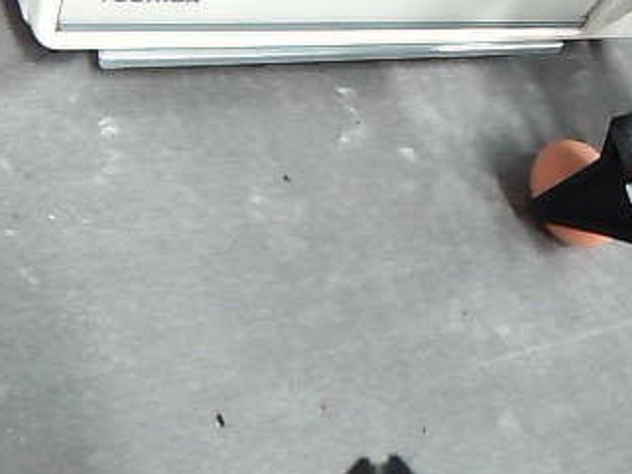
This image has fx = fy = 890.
[request] Give me the depth of the surface at <182, 32>. A rough figure will do. Say it as you would aloud.
[reply] Fifteen inches.
[request] Do you think the surface at <50, 6> or the surface at <581, 120> is closer to the camera?
[reply] The surface at <50, 6>.
[request] Determine the distance from the surface at <355, 120> to the surface at <522, 238>. A rough figure will do. Say it as you would aloud.
[reply] Four inches.
[request] depth of the surface at <388, 154>
A rough figure will do. Say it as you would aloud.
[reply] Eighteen inches.
